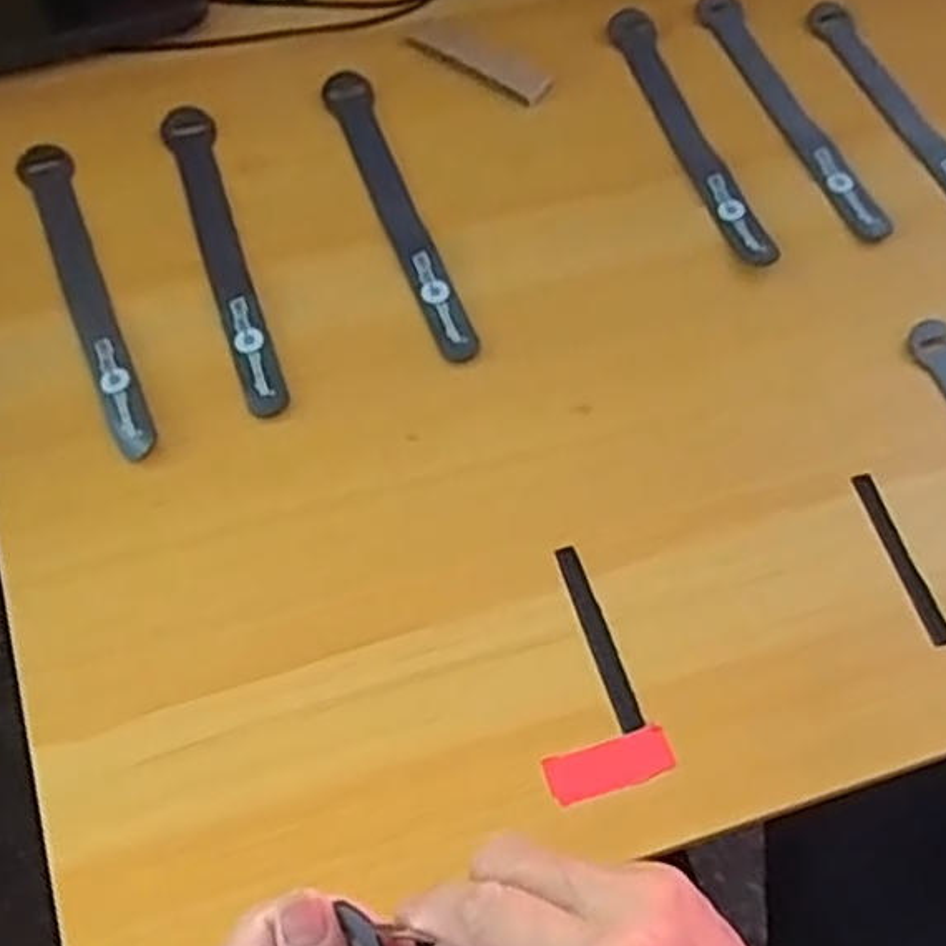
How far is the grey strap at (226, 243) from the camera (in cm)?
51.1
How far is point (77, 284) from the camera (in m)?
0.492
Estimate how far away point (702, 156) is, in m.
0.559
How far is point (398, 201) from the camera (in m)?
0.526
